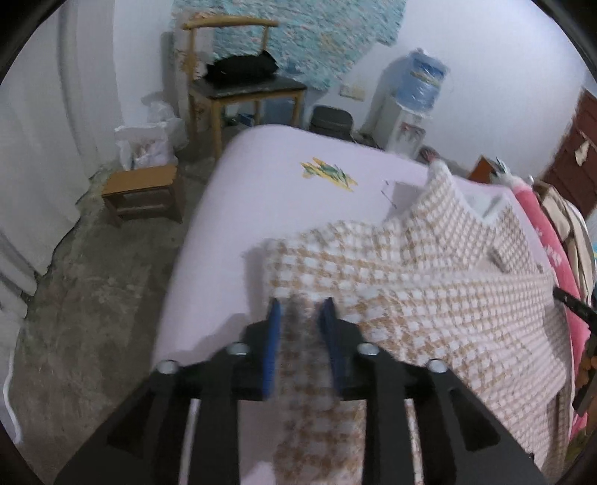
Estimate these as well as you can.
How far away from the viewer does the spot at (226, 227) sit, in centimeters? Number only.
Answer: 18
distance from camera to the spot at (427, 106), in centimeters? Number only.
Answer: 101
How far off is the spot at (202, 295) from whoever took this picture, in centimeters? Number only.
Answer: 15
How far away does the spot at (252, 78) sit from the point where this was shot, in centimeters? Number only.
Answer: 67
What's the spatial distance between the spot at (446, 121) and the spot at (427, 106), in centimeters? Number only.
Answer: 27
